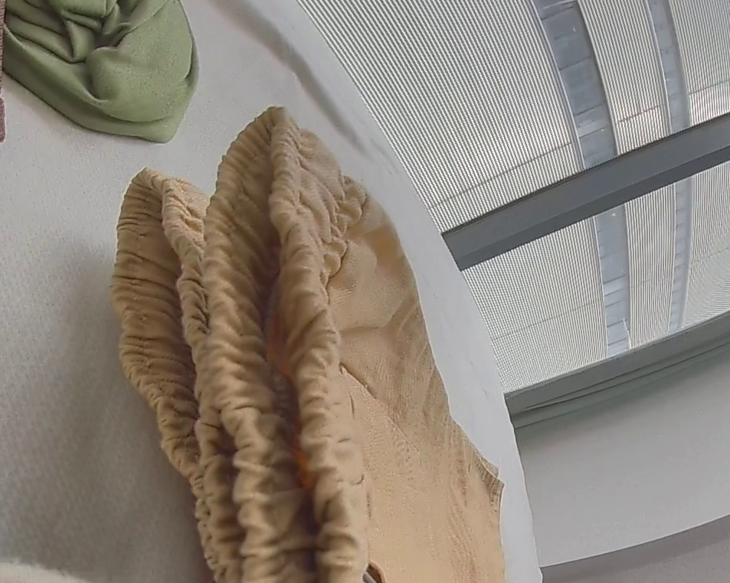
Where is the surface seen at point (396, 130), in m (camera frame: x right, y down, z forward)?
(0.106, -0.499, 1.224)

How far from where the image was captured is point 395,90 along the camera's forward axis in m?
1.138

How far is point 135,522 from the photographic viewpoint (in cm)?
7.7

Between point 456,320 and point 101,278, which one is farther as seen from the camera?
point 456,320

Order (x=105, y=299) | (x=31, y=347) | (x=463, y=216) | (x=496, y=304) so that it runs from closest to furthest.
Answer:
(x=31, y=347)
(x=105, y=299)
(x=463, y=216)
(x=496, y=304)

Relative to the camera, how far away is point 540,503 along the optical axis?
1.747 m

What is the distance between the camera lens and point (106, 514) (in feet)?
0.233

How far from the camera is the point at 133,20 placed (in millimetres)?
115

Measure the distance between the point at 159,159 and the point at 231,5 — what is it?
0.260 m

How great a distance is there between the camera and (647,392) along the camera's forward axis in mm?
1796

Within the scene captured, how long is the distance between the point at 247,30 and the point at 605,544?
218.6 centimetres

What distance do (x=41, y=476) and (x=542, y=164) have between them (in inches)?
60.96

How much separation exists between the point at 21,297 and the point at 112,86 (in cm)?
8.1

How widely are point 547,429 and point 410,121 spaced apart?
1.640m

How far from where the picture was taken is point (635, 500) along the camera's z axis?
1.547 metres

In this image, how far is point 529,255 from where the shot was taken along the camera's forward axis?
5.126 ft

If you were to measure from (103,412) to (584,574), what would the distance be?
2.575m

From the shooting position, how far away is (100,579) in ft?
0.201

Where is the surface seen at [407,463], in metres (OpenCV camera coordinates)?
(0.024, 0.085, 0.189)

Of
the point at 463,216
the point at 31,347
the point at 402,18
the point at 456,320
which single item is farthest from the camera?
the point at 463,216

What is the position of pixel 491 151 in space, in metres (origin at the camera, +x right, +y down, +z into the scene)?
(0.425, -0.469, 1.313)

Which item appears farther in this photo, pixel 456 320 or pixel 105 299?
pixel 456 320

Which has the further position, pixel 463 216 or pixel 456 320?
pixel 463 216
